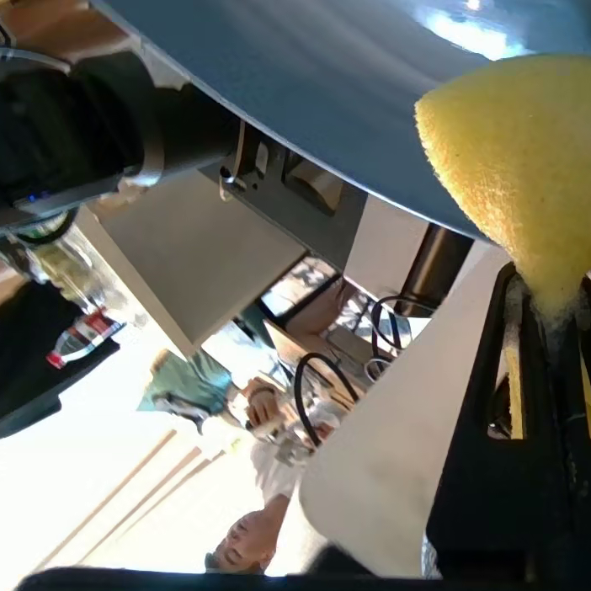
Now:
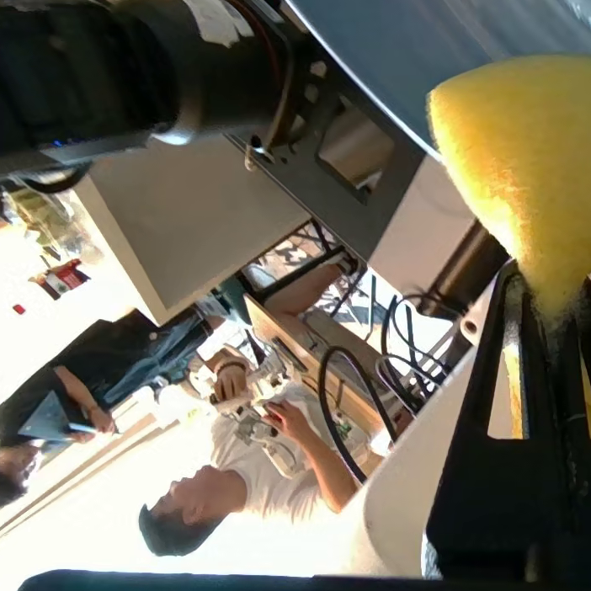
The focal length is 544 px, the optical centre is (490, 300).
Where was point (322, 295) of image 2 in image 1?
[342, 312]
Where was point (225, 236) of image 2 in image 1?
[238, 266]
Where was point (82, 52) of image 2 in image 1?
[42, 112]
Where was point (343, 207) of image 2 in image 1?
[313, 221]
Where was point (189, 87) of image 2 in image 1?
[148, 131]
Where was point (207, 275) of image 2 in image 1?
[225, 305]
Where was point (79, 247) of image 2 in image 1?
[103, 294]
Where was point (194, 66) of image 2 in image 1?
[151, 111]
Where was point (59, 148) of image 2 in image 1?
[34, 202]
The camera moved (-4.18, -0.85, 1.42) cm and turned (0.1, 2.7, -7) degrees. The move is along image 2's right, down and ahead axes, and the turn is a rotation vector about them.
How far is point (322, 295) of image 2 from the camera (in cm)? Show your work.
In image 1: (342, 312)
Lens distortion: small
Without the rotation = (342, 312) rotated by (-0.1, -2.7, 7) degrees = (314, 293)
Disparity in x = 314 - 322 = -8 px, too small to triangulate
Depth ≈ 205.8 cm
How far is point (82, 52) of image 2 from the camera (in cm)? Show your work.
In image 1: (42, 112)
Lens distortion: small
Without the rotation = (42, 112) rotated by (-0.1, -2.7, 7) degrees = (25, 49)
Disparity in x = 25 - 82 = -57 px
Pixels from centre = 25 - 490 = -465 px
Depth = (focal length · move right - pixels from centre · move ahead) / disparity = (544 · (-4.18) - (-465) · 1.42) / (-57) = (-2273.92 - (-660.3)) / (-57) = -1613.62 / (-57) = 28.3 cm
